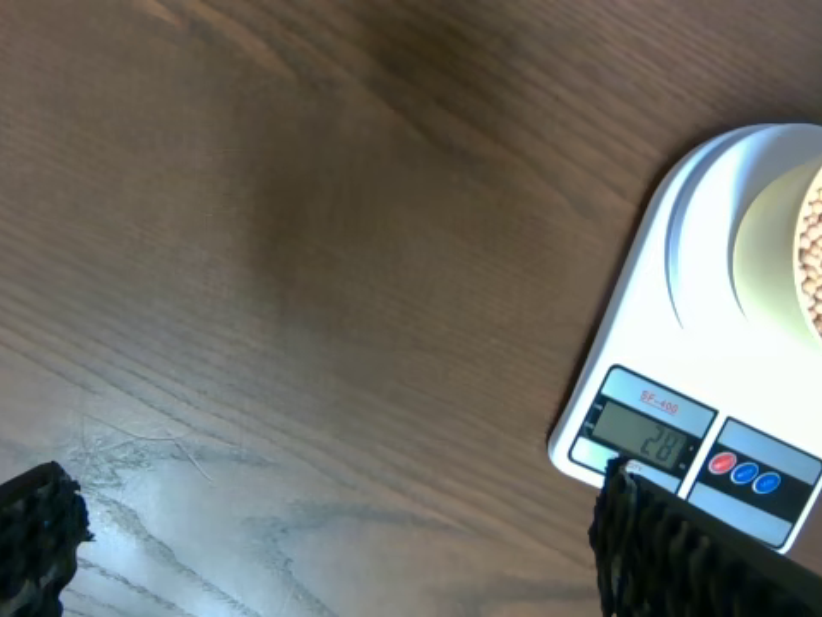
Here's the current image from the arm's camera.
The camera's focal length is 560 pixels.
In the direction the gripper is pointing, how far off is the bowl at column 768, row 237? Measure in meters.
Roughly 0.164m.
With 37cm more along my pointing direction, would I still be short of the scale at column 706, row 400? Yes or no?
no
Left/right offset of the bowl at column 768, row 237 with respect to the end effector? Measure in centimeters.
18.9cm right or so.
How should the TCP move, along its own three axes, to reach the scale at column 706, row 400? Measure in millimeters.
You'd move 190mm right, 97mm down and 168mm forward.
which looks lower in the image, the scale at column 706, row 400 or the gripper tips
The gripper tips are lower in the image.
